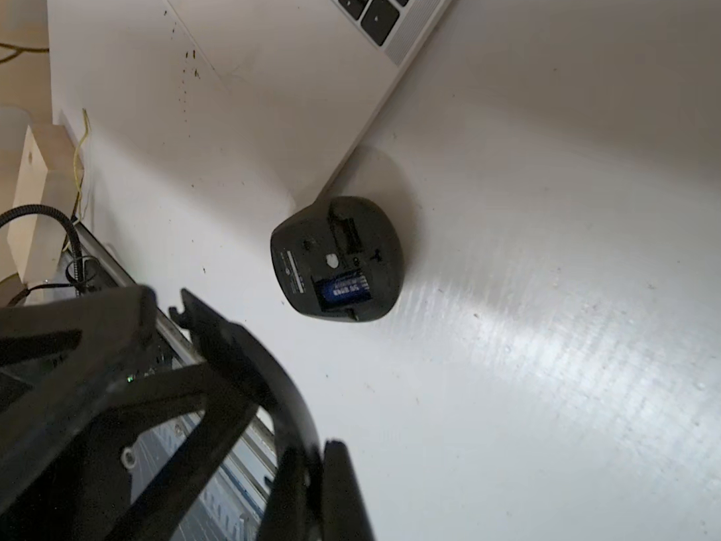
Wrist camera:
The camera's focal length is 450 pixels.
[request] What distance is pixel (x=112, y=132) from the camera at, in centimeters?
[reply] 40.2 centimeters
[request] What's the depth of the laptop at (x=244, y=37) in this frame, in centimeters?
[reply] 25.4 centimeters
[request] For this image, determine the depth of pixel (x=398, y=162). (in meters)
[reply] 0.212 meters
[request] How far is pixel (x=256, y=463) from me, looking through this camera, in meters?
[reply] 0.342 meters
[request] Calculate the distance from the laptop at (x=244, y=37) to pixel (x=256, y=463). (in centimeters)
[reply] 28.2 centimeters
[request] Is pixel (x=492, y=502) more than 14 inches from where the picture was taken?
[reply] nope
